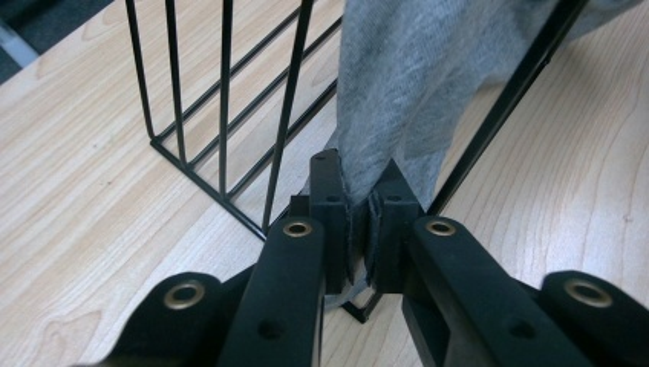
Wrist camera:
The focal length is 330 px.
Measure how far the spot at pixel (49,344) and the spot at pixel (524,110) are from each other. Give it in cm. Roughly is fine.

29 centimeters

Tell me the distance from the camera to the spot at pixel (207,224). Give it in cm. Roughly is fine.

18 centimeters

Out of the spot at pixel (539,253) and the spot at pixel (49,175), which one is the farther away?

the spot at pixel (49,175)

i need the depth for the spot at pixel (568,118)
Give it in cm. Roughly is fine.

19 centimeters

